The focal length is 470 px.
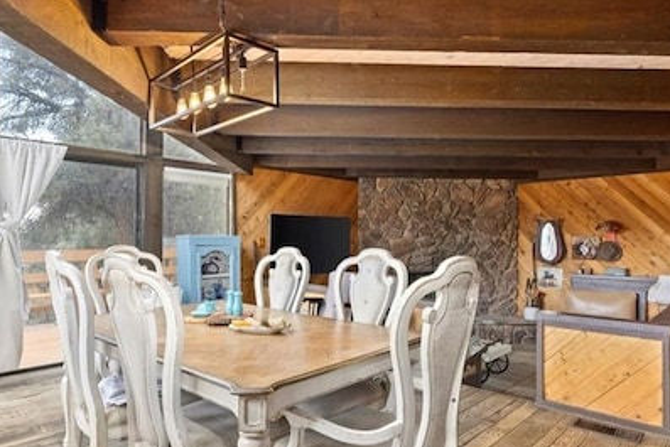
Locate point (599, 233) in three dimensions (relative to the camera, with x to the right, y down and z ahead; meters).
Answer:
(3.88, 0.15, 6.65)

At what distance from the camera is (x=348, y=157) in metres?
5.85

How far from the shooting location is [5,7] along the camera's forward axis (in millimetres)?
1772

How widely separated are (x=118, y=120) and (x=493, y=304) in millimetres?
5669

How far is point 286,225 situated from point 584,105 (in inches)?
171

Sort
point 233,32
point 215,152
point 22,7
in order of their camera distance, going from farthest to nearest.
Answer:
point 215,152, point 233,32, point 22,7

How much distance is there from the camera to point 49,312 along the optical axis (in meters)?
4.42

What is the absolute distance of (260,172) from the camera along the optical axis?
21.6 feet

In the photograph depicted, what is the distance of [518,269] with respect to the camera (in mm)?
7306

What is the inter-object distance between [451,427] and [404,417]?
1.12 feet

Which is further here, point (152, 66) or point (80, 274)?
point (152, 66)

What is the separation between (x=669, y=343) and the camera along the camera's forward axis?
2835 mm

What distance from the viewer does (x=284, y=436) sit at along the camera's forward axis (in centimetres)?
188

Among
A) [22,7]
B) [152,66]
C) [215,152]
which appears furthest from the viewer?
[215,152]

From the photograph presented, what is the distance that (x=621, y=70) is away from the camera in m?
3.04

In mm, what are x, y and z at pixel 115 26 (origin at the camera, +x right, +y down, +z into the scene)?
(-995, -900, 2265)

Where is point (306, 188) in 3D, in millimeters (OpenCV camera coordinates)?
(-410, -529, 7236)

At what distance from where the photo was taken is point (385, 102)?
10.4 ft

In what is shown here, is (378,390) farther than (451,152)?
No

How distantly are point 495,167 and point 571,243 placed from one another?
197 cm

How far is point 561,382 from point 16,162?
4.55 metres

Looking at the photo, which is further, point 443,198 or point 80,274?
point 443,198

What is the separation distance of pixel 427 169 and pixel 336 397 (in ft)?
16.1
